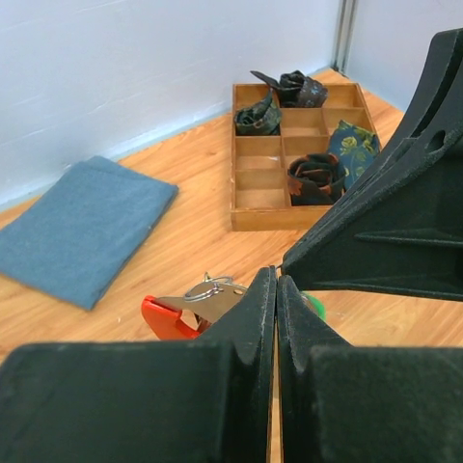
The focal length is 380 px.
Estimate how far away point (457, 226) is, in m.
0.151
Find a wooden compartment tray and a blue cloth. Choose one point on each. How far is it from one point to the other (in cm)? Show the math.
Wooden compartment tray: at (262, 206), depth ~ 61.7 cm
Blue cloth: at (71, 243), depth ~ 55.0 cm
Offset in the image plane ~ 28.4 cm
Depth offset = 61.7 - 55.0 = 6.7 cm
Total distance = sqrt(offset in the image plane**2 + depth offset**2) = sqrt(28.4**2 + 6.7**2) = 29.2 cm
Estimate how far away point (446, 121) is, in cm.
13.2
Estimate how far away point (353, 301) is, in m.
0.521
